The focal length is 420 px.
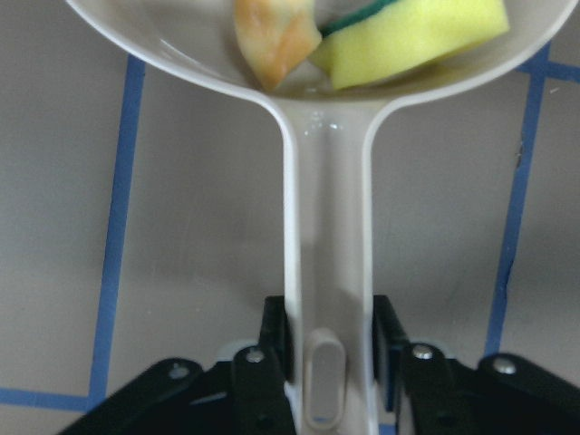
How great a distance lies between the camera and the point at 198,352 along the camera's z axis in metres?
0.253

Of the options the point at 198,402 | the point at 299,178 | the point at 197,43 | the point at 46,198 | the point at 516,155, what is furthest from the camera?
the point at 516,155

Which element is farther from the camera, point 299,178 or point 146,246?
point 146,246

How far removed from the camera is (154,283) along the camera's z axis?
0.819 feet

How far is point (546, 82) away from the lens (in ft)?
0.860

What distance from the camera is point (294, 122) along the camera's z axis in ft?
0.501

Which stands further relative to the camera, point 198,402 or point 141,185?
point 141,185

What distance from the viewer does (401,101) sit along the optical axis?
0.495 ft

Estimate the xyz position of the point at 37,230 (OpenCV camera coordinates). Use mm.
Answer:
(-149, 8, 242)

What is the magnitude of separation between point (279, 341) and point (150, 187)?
155 millimetres

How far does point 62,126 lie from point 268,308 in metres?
0.177

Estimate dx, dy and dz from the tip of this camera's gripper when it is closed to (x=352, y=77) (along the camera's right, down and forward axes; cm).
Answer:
(1.3, -10.1, 2.9)

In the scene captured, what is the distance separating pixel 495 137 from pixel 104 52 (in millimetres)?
237

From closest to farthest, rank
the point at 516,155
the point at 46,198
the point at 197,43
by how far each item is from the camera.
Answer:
the point at 197,43 < the point at 46,198 < the point at 516,155

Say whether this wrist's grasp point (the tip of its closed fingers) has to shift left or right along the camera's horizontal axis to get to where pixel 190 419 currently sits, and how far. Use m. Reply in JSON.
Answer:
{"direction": "left", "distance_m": 0.037}

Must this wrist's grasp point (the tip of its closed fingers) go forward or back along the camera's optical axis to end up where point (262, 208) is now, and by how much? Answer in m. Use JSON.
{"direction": "forward", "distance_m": 0.093}

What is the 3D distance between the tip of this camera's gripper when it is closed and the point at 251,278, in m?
0.102

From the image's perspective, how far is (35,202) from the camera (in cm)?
24.1

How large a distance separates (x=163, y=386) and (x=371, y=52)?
0.497 ft

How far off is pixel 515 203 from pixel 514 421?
19.5cm

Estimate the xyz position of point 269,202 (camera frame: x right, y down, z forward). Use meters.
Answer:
(-0.017, -0.008, 0.253)

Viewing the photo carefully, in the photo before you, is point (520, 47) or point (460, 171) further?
point (460, 171)

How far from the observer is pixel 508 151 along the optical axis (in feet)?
0.861

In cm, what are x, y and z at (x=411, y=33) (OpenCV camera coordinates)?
(4.6, -7.3, 16.9)

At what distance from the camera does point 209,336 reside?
0.832ft

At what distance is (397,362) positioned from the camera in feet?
0.385

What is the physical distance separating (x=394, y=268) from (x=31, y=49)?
24.6 cm
